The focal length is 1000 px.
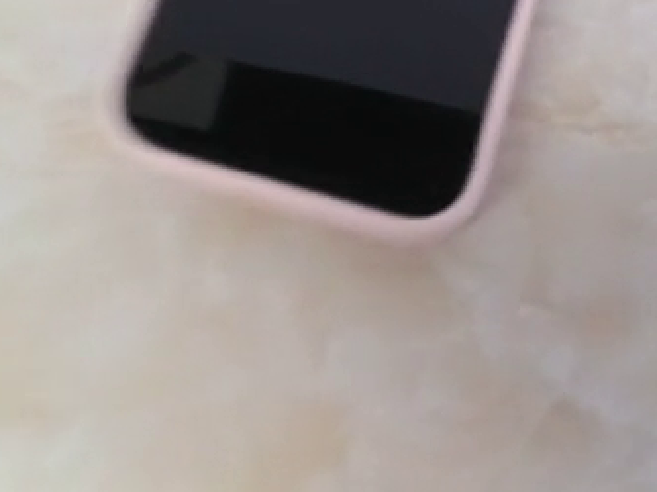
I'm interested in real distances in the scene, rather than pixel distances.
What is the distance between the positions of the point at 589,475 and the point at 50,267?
112 mm

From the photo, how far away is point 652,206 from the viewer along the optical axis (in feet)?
0.64

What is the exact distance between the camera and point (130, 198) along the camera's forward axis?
0.646ft

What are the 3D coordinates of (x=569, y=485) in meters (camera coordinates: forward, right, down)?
(0.185, 0.046, 0.046)

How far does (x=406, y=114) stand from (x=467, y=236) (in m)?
0.03

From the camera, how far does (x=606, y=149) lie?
7.78 inches

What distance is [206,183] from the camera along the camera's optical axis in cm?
19.7

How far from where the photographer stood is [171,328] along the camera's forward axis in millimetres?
192

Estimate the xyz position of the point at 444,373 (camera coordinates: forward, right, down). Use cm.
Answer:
(19.0, 2.2, 2.4)

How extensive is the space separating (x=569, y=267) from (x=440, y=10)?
5.6 centimetres

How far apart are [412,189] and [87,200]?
6.5 centimetres

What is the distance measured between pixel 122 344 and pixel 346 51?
0.232ft

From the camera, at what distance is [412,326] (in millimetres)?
191

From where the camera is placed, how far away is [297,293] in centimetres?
19.3

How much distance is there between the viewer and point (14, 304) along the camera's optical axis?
19.3 centimetres

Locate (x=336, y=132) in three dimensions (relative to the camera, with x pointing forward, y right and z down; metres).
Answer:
(0.186, 0.001, -0.021)

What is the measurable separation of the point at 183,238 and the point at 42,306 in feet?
0.10

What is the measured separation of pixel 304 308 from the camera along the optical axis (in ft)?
0.63
